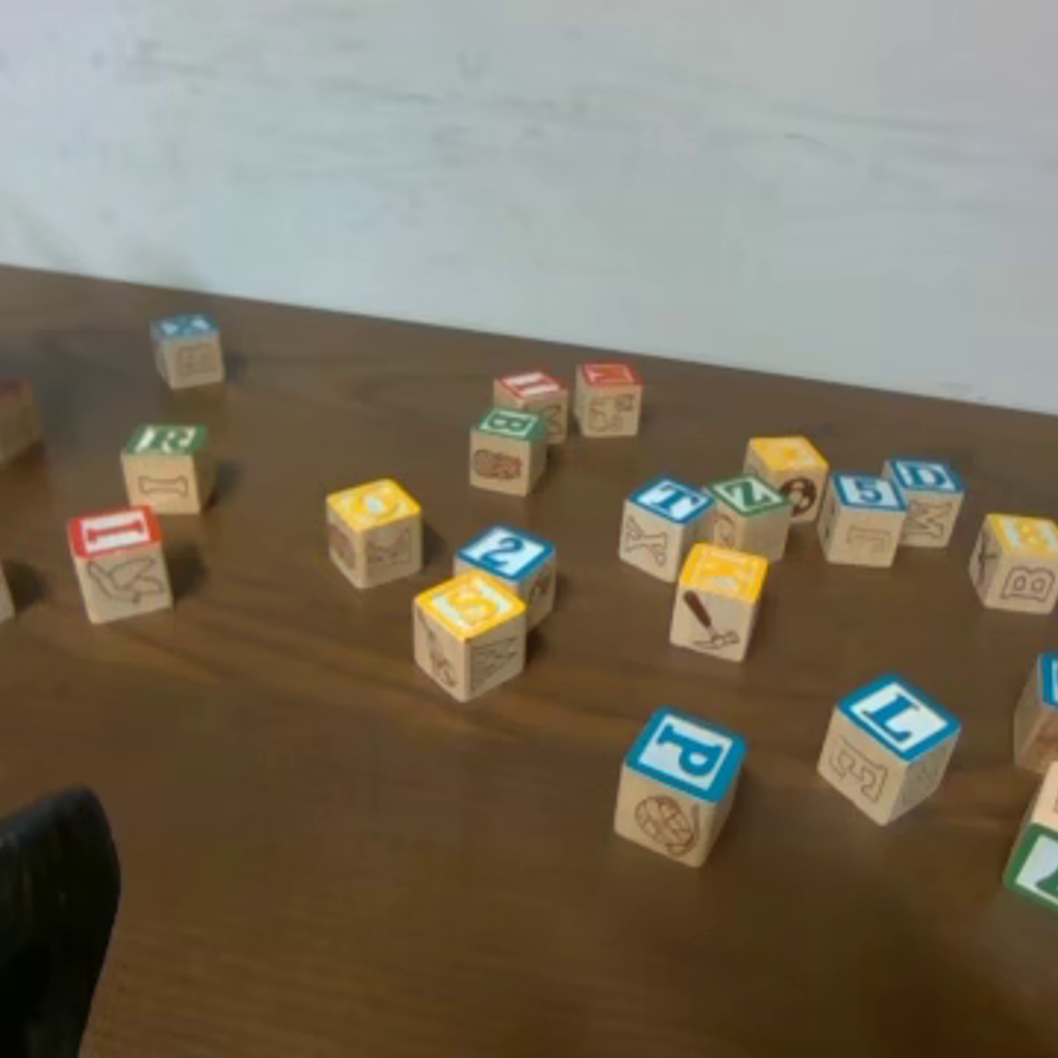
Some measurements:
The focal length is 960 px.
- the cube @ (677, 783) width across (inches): 1.3
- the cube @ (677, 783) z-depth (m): 0.279
